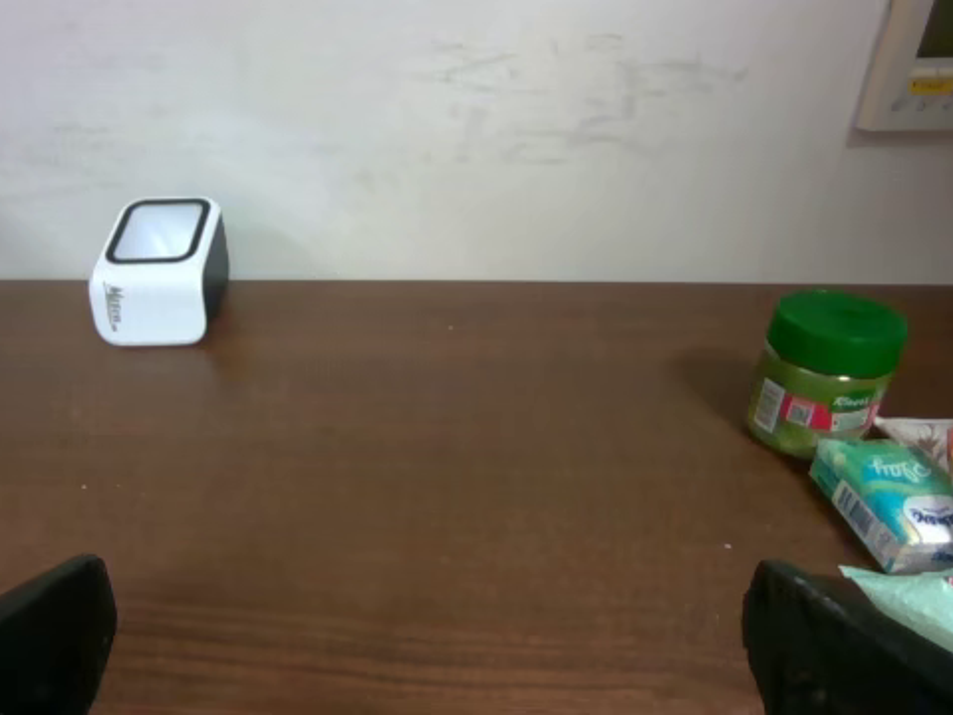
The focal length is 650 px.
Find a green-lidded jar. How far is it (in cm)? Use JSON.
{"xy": [834, 336], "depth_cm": 34.5}
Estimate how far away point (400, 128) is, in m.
0.562
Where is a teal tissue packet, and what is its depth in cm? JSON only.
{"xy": [888, 487], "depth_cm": 30.8}
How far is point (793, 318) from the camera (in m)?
0.361
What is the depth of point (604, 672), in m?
0.268
